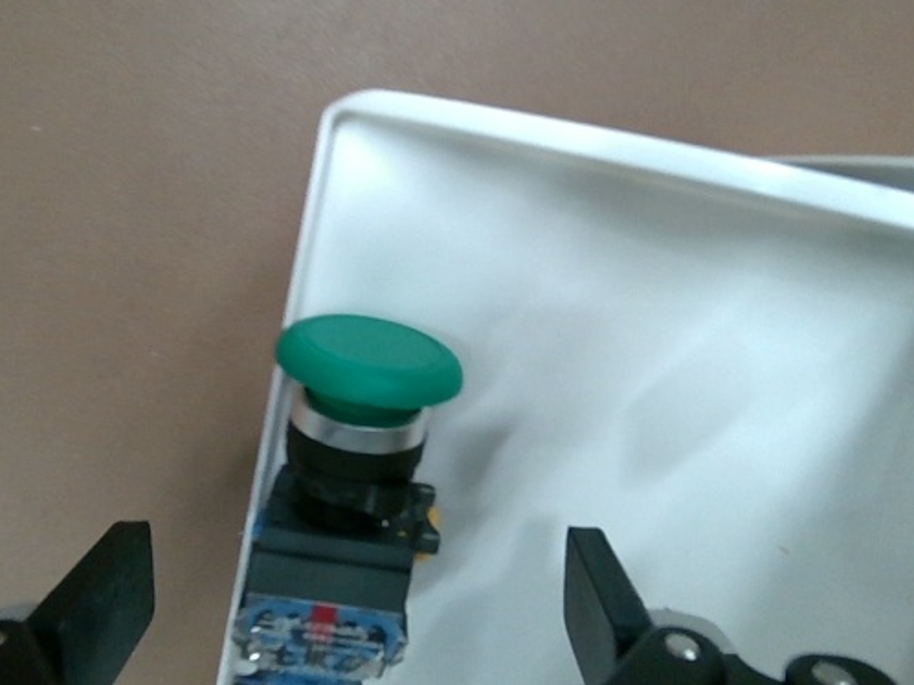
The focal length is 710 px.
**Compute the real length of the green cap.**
4.0 cm

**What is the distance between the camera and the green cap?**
14.9 cm

